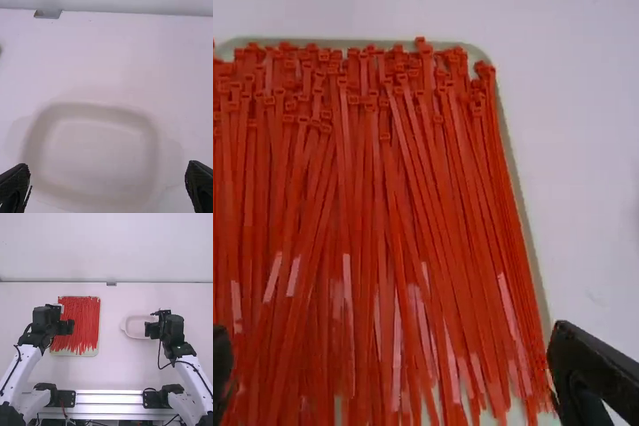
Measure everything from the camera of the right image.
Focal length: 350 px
To aim at the tray at (x=470, y=46), where should the TCP go, across and up or down?
Answer: Right by 80mm and up by 74mm
How far is it, along the gripper's heading, from the fingertips to the tray at (x=470, y=46)?
Answer: About 313mm
